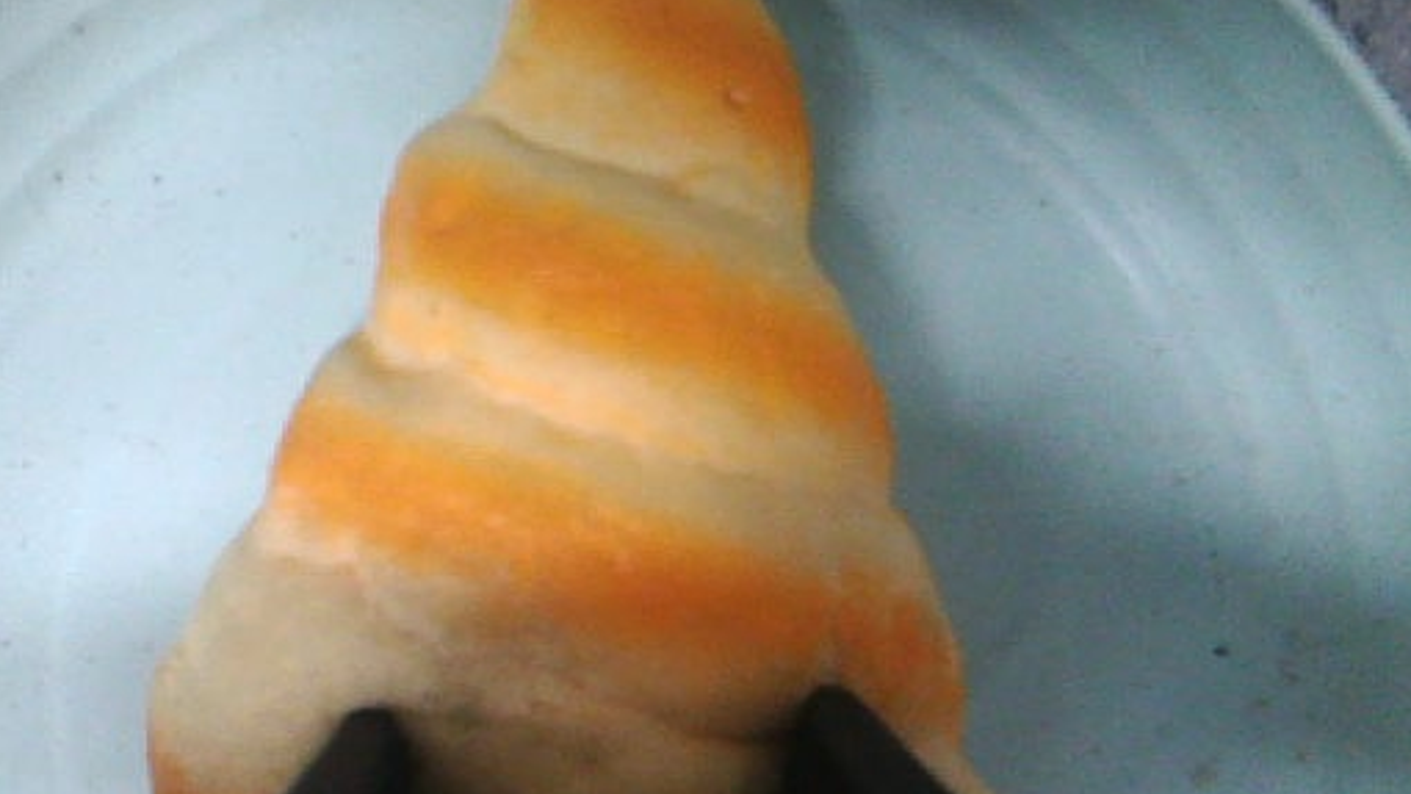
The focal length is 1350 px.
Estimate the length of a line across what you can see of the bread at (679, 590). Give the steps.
Real span ≈ 6.9 cm
Edge pixels: (298, 412), (962, 723)
Span in pixels = √((962 - 298)² + (723 - 412)²) = 733 px
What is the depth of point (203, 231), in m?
0.153
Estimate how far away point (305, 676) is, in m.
0.115
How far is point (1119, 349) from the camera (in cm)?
16.2
